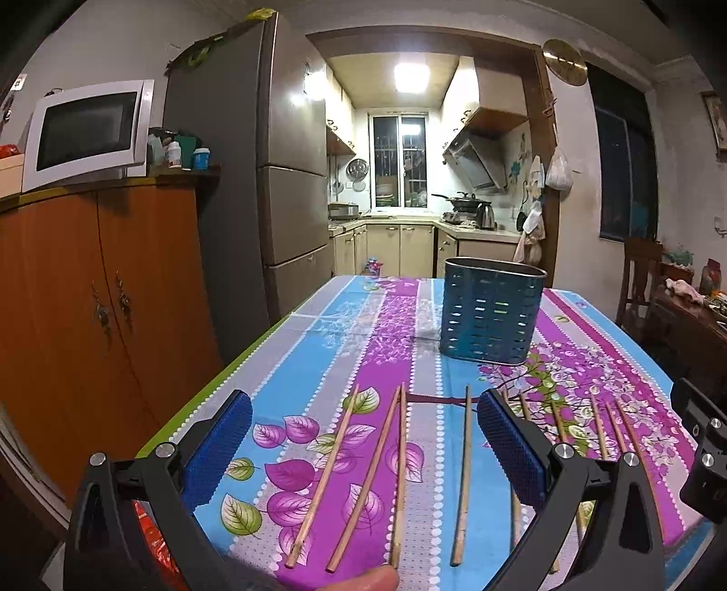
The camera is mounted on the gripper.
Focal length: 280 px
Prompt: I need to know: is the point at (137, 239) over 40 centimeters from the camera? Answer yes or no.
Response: Yes.

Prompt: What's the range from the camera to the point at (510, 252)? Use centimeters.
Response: 166.2

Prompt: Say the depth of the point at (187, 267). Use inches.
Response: 31.7

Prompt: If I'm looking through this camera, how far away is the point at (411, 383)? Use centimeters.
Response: 35.9

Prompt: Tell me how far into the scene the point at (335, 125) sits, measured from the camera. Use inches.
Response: 82.8

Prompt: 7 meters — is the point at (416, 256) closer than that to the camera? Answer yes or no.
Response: Yes.

